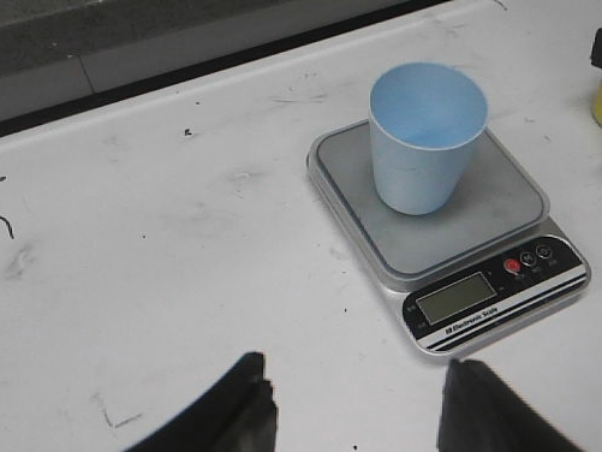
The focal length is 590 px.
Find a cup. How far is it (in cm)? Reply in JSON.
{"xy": [428, 107], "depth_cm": 40.5}
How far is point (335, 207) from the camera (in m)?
0.437
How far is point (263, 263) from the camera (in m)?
0.439
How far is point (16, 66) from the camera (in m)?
0.452
